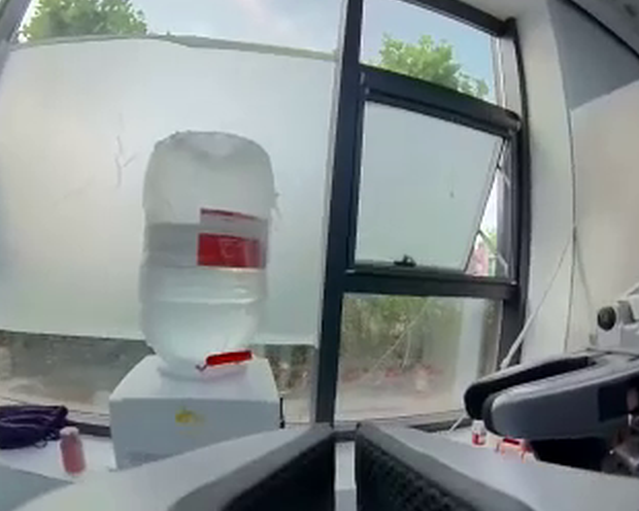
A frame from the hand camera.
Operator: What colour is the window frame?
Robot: Dark grey or black
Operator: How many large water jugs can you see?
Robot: There is one large water jug.
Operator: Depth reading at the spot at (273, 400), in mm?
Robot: 530 mm.
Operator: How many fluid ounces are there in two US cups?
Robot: There are 16 US fluid ounces in two US cups.
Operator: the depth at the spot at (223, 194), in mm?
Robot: 561 mm.
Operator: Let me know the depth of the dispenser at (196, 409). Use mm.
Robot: 488 mm.
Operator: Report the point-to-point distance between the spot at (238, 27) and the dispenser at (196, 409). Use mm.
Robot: 1473 mm.
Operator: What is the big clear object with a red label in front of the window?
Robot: A large water bottle
